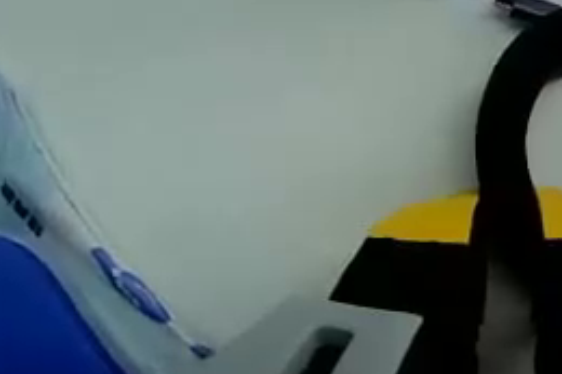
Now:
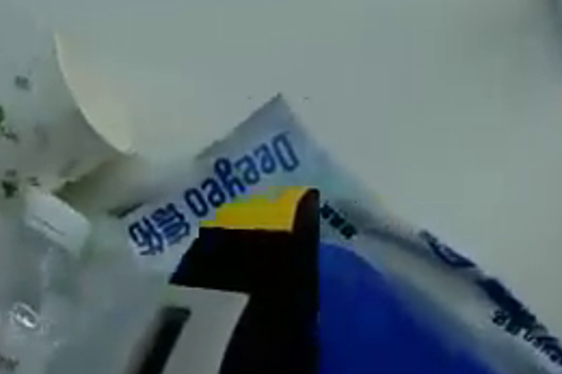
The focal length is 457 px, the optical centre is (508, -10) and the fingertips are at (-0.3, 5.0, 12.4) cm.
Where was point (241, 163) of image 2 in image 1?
out of view
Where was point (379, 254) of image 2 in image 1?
[65, 262]
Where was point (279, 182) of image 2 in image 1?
out of view
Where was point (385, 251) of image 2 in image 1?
[71, 260]
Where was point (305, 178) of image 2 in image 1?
out of view
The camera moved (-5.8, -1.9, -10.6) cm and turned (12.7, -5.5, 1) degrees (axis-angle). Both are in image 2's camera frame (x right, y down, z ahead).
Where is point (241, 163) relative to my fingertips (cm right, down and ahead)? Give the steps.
Same point in image 1: out of view, so can't triangulate
Estimated depth ≈ 15.3 cm
Right of the camera ≈ -10.8 cm
Down from the camera ≈ 7.0 cm
Offset = (right, down, depth) - fingertips = (-10.8, 7.0, 15.3) - (-0.3, 5.0, 12.4) = (-10.5, 2.0, 2.9) cm
If I closed now, would that point be between the fingertips? no
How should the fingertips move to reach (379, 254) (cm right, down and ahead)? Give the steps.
Same point in image 1: (65, 262)
Lens distortion: too large to triangulate
Estimated depth ≈ 15.8 cm
Right of the camera ≈ -5.2 cm
Down from the camera ≈ 10.7 cm
Offset = (right, down, depth) - fingertips = (-5.2, 10.7, 15.8) - (-0.3, 5.0, 12.4) = (-4.9, 5.7, 3.4) cm
If I closed now, would that point be between the fingertips? no
